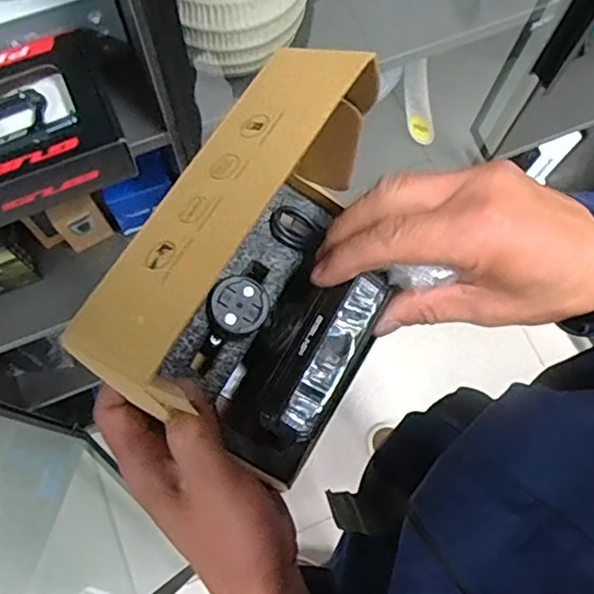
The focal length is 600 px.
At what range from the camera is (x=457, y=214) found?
29.1 cm

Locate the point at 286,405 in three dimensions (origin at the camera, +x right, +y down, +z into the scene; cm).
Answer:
(-0.5, 5.6, 31.5)

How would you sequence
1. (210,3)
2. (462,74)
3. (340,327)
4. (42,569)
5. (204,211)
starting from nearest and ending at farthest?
(204,211)
(340,327)
(210,3)
(462,74)
(42,569)

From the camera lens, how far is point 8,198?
445 mm

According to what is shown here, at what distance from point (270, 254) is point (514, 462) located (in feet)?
0.58

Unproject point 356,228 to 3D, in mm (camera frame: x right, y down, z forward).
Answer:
(32, -36, 320)

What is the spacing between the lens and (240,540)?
12.15 inches

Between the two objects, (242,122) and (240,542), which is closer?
(242,122)

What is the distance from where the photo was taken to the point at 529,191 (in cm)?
30.2

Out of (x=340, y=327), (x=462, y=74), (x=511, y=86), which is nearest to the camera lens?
(x=340, y=327)

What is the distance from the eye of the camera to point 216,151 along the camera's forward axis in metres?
0.25

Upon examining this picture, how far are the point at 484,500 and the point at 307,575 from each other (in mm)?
138

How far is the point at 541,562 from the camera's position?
234 millimetres

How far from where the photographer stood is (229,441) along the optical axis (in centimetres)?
33.5

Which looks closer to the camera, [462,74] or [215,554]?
[215,554]

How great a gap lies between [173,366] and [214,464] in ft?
0.20

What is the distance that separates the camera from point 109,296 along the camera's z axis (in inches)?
8.81

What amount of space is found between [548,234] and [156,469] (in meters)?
0.23

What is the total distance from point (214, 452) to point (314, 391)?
60mm

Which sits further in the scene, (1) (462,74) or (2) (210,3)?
(1) (462,74)

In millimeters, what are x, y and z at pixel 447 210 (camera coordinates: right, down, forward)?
(73, -42, 296)

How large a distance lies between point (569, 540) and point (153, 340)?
0.572ft

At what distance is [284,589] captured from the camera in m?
0.33
